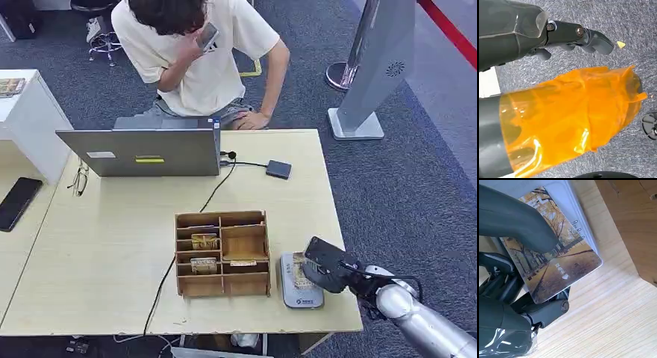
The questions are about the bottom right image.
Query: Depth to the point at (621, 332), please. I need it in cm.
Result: Roughly 23.5 centimeters.
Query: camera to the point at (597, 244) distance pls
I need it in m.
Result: About 0.196 meters from the camera.
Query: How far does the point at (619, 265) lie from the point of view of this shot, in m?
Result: Approximately 0.208 meters.
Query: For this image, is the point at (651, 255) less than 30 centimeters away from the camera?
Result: yes
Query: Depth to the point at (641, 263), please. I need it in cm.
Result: It's roughly 19.7 centimeters from the lens.
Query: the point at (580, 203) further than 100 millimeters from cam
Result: yes
